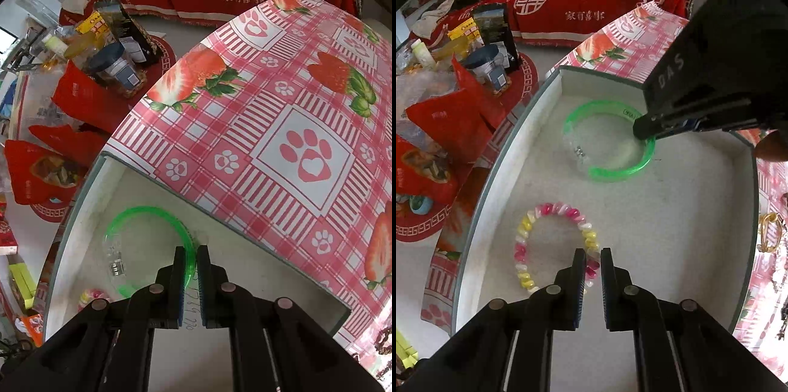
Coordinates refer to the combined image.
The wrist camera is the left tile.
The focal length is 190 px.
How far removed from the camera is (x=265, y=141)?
0.136 m

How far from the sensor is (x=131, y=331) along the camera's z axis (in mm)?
48

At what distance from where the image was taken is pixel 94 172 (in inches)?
4.94

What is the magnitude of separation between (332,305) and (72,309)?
26.3 centimetres

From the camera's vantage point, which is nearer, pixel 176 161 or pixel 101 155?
pixel 101 155

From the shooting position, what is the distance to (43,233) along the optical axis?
2.099 ft

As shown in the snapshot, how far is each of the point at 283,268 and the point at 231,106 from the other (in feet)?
0.446

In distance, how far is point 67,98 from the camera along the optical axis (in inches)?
9.22

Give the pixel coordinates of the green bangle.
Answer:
(145, 209)

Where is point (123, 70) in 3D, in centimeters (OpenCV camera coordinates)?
(-16.6, -30.2, 34.4)

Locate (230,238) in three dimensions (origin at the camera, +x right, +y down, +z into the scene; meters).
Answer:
(0.024, 0.029, 0.124)

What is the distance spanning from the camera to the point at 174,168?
0.152m

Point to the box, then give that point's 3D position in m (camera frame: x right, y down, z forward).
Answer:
[97, 174], at (-0.075, -0.017, 0.127)

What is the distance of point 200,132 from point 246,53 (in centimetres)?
11.1

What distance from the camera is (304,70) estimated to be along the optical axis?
0.134m

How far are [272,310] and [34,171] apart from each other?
450mm

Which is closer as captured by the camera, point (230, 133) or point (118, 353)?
point (118, 353)

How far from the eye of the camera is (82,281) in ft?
0.494

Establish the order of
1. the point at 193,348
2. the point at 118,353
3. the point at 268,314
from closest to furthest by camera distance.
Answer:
the point at 118,353
the point at 268,314
the point at 193,348
